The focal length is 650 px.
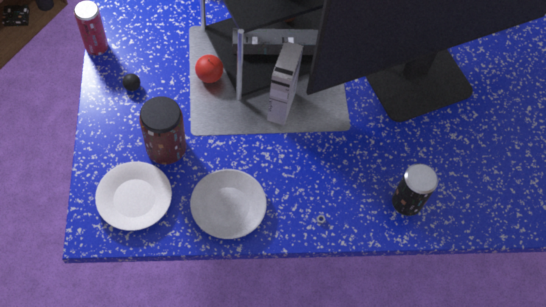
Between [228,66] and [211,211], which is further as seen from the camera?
[228,66]

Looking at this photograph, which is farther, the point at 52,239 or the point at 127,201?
the point at 52,239

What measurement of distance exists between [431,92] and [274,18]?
44.2 cm

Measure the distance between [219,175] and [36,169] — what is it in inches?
50.09

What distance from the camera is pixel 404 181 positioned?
1.276 m

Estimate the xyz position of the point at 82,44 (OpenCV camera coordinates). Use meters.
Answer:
(-0.776, -0.446, 2.655)

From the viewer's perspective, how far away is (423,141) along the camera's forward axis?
1.451m

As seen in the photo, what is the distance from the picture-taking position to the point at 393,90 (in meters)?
1.497

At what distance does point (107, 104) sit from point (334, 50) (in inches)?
20.90

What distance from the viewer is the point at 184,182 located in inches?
53.80

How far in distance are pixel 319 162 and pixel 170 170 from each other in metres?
0.318

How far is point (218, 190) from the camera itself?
53.47 inches

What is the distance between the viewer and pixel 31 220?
2.291m

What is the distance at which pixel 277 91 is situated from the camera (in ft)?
4.382

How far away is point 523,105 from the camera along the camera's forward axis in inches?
59.55

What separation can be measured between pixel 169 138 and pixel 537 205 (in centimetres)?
78.9

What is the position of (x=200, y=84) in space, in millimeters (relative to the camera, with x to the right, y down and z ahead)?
(-165, -157, 1481)

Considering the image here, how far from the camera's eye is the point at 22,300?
7.089 ft

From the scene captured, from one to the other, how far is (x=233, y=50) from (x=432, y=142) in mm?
496

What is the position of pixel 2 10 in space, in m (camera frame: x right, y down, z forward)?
(-1.121, -0.594, 2.697)

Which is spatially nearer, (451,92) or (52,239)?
(451,92)

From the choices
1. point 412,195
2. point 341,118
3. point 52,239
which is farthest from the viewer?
point 52,239

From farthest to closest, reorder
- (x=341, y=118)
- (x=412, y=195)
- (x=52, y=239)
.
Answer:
(x=52, y=239)
(x=341, y=118)
(x=412, y=195)
